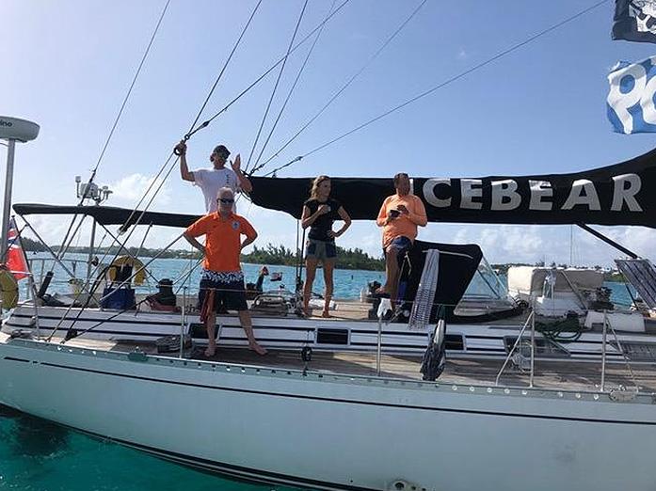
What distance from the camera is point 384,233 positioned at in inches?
242

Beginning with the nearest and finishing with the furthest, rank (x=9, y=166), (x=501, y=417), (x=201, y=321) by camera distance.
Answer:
(x=501, y=417)
(x=201, y=321)
(x=9, y=166)

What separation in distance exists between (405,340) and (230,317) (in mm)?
1854

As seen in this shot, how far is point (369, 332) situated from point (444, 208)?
1752 millimetres

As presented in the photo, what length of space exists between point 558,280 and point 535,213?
989 mm

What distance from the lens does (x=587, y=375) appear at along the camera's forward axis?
206 inches

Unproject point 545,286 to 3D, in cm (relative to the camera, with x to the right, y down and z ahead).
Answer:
(256, 48, 661)

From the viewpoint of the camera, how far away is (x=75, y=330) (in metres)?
5.98

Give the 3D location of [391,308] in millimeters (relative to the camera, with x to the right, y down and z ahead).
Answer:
(658, 653, 5874)

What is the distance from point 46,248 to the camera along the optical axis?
22.4ft

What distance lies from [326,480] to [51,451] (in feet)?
9.82

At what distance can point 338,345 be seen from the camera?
5858 millimetres

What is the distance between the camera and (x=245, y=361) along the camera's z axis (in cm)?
535

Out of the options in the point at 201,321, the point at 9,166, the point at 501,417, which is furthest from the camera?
the point at 9,166

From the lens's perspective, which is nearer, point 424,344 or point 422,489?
point 422,489

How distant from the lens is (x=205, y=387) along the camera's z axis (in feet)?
16.1

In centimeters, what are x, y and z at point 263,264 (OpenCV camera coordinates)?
(-119, 35, 1029)

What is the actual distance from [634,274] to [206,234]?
188 inches

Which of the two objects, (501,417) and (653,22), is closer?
(501,417)

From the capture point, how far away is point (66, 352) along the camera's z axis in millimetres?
5412

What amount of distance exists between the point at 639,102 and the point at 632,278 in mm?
2088

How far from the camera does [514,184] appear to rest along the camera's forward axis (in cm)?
631

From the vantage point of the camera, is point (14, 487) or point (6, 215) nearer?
point (14, 487)
